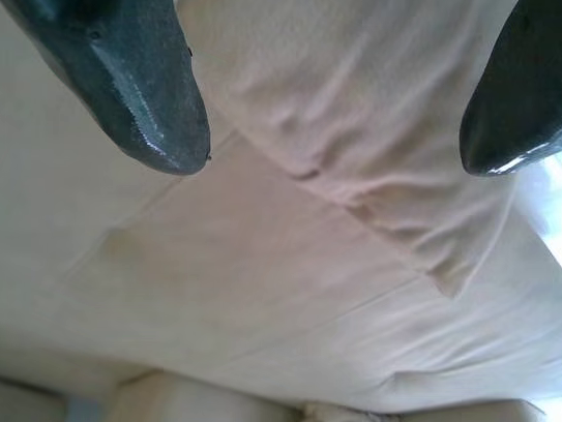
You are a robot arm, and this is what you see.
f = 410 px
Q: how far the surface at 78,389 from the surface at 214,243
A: Somewhere around 71.4 centimeters.
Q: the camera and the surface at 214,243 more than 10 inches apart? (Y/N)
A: Y
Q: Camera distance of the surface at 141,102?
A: Roughly 6.8 centimeters.
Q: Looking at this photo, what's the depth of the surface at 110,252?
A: Its depth is about 47.0 centimeters.
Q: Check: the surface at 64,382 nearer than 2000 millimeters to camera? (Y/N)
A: Y
